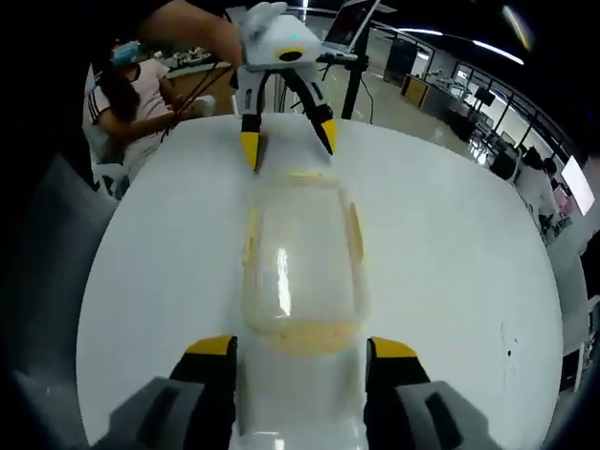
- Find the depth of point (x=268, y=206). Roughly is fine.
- 23 centimetres
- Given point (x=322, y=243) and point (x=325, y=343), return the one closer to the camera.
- point (x=325, y=343)
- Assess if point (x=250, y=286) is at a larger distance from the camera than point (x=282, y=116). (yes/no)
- no
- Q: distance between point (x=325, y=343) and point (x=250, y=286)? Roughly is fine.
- 8 centimetres
